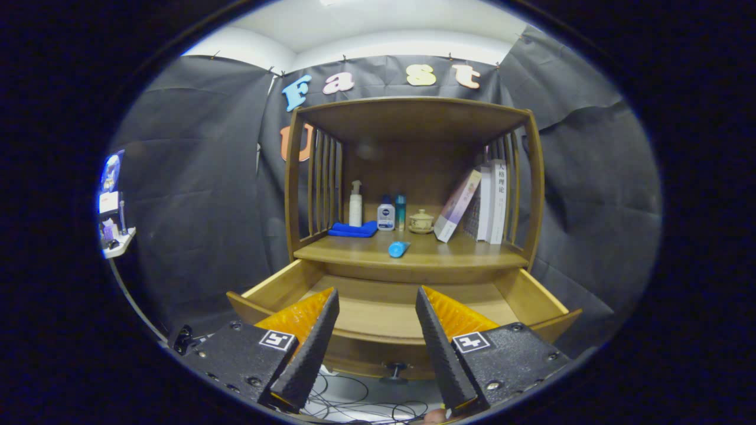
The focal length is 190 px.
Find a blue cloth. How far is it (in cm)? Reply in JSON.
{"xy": [339, 231], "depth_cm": 57.1}
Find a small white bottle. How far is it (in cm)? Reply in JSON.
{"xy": [387, 213], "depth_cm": 64.6}
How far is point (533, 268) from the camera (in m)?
0.734
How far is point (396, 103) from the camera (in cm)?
34.7
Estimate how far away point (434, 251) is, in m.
0.426
